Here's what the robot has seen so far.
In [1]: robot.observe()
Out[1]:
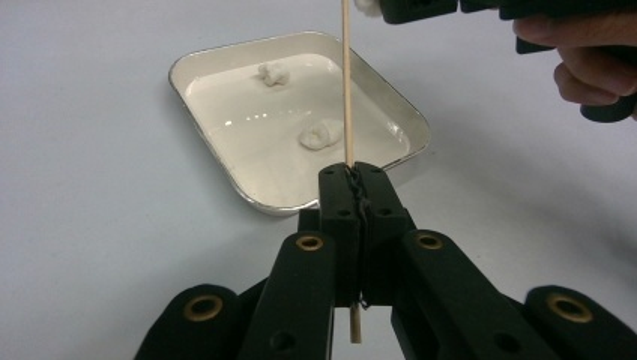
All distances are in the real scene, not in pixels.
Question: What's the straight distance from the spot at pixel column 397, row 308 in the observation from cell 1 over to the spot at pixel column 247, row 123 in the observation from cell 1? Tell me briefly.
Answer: The distance is about 18.2 cm.

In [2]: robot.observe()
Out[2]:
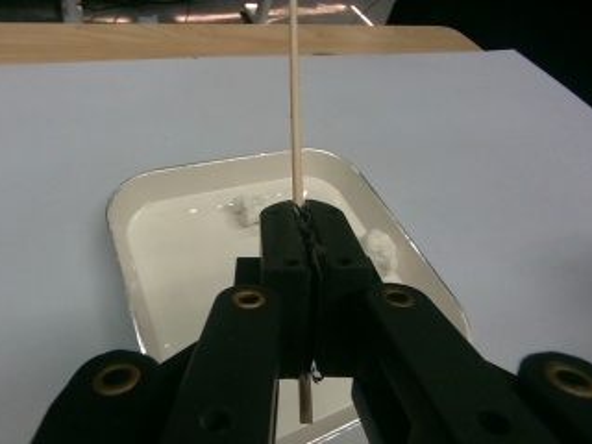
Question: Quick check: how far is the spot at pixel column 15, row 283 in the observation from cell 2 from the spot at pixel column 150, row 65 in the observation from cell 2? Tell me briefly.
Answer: Around 19.9 cm.

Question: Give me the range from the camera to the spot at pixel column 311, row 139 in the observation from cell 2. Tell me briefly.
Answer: The depth is 29.4 cm.

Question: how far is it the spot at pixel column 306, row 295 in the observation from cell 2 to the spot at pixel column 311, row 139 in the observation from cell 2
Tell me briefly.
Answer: Roughly 22.9 cm.

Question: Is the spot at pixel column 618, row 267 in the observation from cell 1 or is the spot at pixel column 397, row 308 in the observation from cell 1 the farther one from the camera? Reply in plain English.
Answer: The spot at pixel column 618, row 267 in the observation from cell 1, I'd say.

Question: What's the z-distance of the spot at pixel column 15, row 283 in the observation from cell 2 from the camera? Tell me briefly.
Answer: About 17.2 cm from the camera.

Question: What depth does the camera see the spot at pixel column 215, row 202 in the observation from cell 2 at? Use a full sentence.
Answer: The spot at pixel column 215, row 202 in the observation from cell 2 sits about 22.9 cm away.

